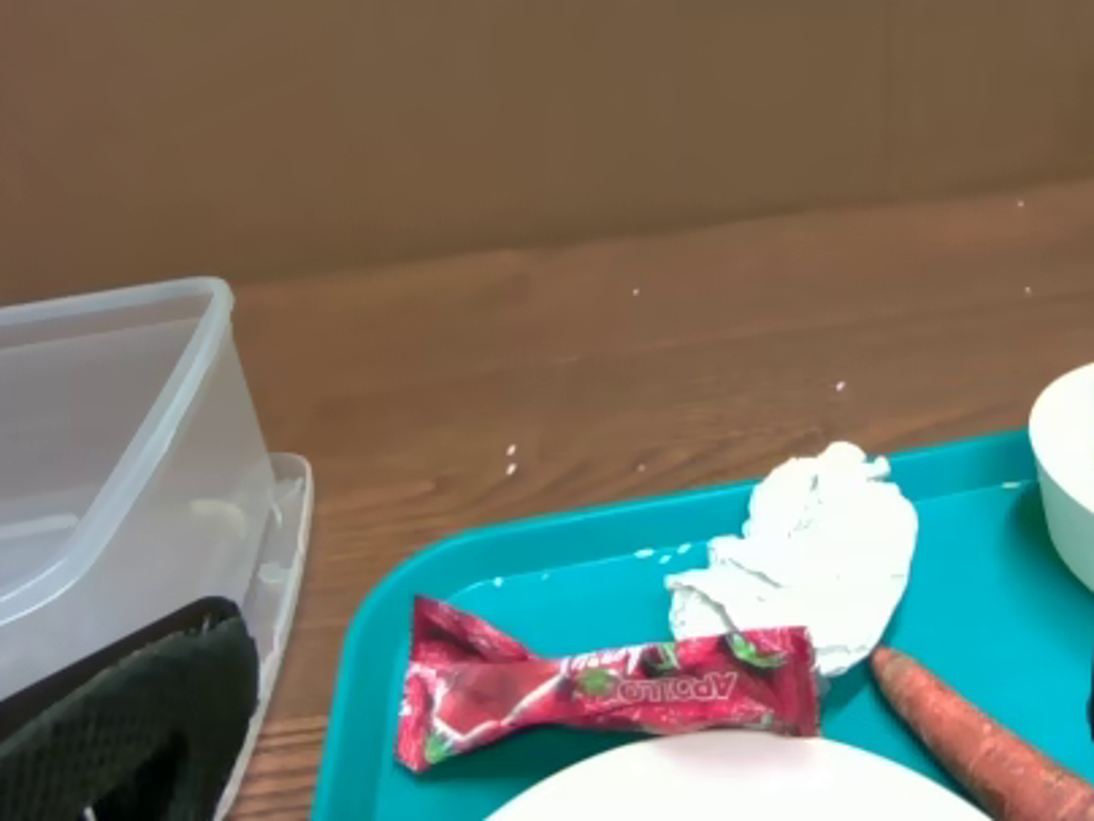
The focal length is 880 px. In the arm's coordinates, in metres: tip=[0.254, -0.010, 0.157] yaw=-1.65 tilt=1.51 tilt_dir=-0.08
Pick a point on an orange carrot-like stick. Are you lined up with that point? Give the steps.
Orange carrot-like stick: pixel (978, 751)
Where the gripper would land if it went straight down: below the picture
Gap right in the picture ≈ 0.073 m
Gap up in the picture ≈ 0.089 m
Picture right, in the arm's axes = (cos(yaw), sin(yaw)) = (cos(-1.65), sin(-1.65)) = (-0.079, -0.997)
Picture up, in the arm's axes = (-sin(yaw), cos(yaw)) = (0.997, -0.079)
Move = gap right · picture right + gap up · picture up = 0.073 · (-0.079, -0.997) + 0.089 · (0.997, -0.079) = (0.083, -0.080) m
Target = tip + move = (0.254, -0.010) + (0.083, -0.080) = (0.337, -0.090) m
Length of the move = √(0.083² + (-0.080)²) = 0.115 m
Lined up (within 0.02 m)? 0.115 ≥ 0.02, so no
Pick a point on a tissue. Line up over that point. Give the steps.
Tissue: pixel (811, 573)
Where the gripper would land if it went straight down: below the picture
Gap right in the picture ≈ 0.033 m
Gap up in the picture ≈ 0.147 m
Picture right, in the arm's axes = (cos(yaw), sin(yaw)) = (cos(-1.65), sin(-1.65)) = (-0.079, -0.997)
Picture up, in the arm's axes = (-sin(yaw), cos(yaw)) = (0.997, -0.079)
Move = gap right · picture right + gap up · picture up = 0.033 · (-0.079, -0.997) + 0.147 · (0.997, -0.079) = (0.144, -0.045) m
Target = tip + move = (0.254, -0.010) + (0.144, -0.045) = (0.398, -0.055) m
Length of the move = √(0.144² + (-0.045)²) = 0.151 m
Lined up to begin with (within 0.02 m)? 0.151 ≥ 0.02, so no
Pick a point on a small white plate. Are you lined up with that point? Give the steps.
Small white plate: pixel (724, 770)
Where the gripper would land if it went straight down: below the picture
Gap right in the picture ≈ 0.002 m
Gap up in the picture ≈ 0.087 m
Picture right, in the arm's axes = (cos(yaw), sin(yaw)) = (cos(-1.65), sin(-1.65)) = (-0.079, -0.997)
Picture up, in the arm's axes = (-sin(yaw), cos(yaw)) = (0.997, -0.079)
Move = gap right · picture right + gap up · picture up = 0.002 · (-0.079, -0.997) + 0.087 · (0.997, -0.079) = (0.087, -0.009) m
Target = tip + move = (0.254, -0.010) + (0.087, -0.009) = (0.341, -0.019) m
Length of the move = √(0.087² + (-0.009)²) = 0.087 m
Lined up (within 0.02 m)? 0.087 ≥ 0.02, so no
